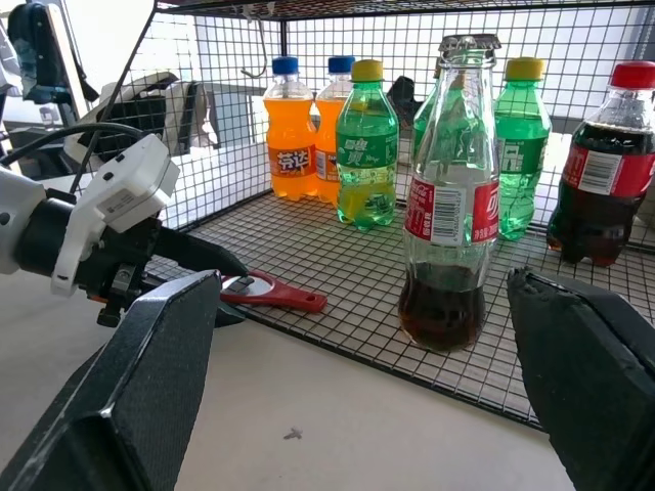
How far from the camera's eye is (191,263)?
0.972 feet

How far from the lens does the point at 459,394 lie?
226 mm

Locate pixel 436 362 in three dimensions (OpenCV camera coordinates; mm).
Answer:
(71, 73, 250)

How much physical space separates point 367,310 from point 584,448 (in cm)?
22.9

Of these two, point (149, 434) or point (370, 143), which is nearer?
point (149, 434)

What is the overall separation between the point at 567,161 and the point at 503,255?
9.5 centimetres

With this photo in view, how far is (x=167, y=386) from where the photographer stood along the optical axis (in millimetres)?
70

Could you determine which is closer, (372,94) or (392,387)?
(392,387)

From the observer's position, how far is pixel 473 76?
0.209m

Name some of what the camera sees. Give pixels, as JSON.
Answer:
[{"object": "glass bottle", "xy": [450, 195]}]

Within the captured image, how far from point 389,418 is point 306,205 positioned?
31.0 cm

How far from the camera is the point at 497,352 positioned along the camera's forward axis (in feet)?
0.844

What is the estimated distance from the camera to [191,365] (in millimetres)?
82

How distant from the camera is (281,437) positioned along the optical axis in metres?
0.205

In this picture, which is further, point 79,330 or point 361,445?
point 79,330

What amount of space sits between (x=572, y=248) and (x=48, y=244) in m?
0.392

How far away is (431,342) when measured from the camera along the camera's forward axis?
24.9 centimetres

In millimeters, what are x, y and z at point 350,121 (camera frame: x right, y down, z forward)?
(27, -117, 382)
